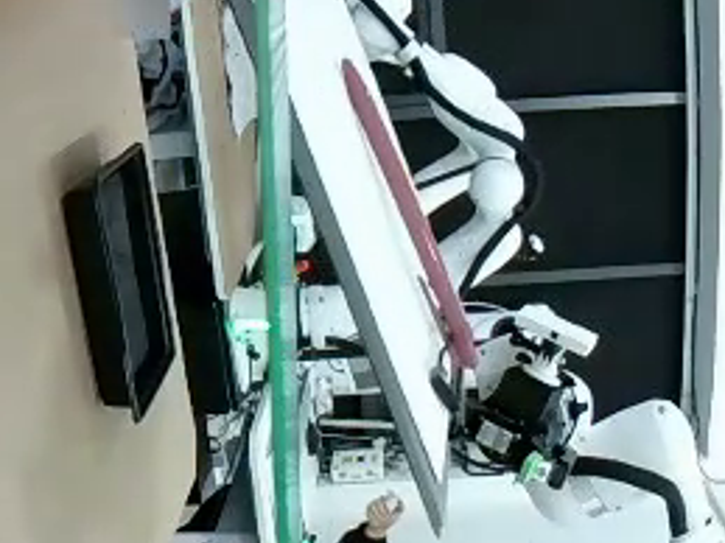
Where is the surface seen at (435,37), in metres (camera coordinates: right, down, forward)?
(0.339, -1.076, 4.584)

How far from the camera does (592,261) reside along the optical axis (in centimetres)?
490.5

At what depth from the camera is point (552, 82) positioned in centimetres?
462.5

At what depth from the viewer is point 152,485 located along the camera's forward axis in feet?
2.779

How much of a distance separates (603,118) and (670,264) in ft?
2.668

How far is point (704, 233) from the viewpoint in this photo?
468.8cm

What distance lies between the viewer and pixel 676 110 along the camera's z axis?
4631 mm

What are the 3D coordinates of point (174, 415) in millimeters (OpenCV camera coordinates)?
(-177, 136, 942)

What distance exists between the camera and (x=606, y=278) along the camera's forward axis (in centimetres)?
492.9

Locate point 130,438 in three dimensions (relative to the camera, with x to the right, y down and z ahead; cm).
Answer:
(-18.5, 13.2, 78.7)

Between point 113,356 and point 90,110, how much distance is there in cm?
19.2

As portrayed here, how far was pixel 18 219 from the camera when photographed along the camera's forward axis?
1.964ft

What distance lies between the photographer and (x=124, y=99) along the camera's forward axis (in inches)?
33.25

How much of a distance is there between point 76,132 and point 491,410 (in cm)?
45.6

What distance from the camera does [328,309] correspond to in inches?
79.55
